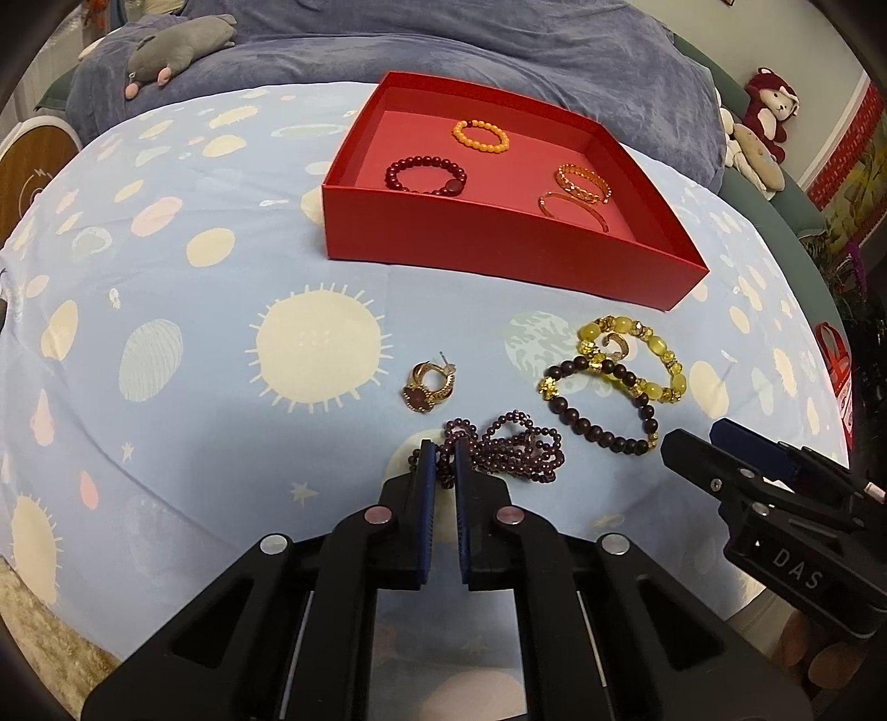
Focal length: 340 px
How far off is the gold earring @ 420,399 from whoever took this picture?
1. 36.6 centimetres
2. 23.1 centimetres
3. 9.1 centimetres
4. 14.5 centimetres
4
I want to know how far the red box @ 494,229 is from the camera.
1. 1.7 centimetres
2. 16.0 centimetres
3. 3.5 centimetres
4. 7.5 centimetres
2
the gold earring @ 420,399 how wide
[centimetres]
2.7 centimetres
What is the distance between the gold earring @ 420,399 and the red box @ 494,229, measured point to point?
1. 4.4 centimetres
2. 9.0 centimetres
2
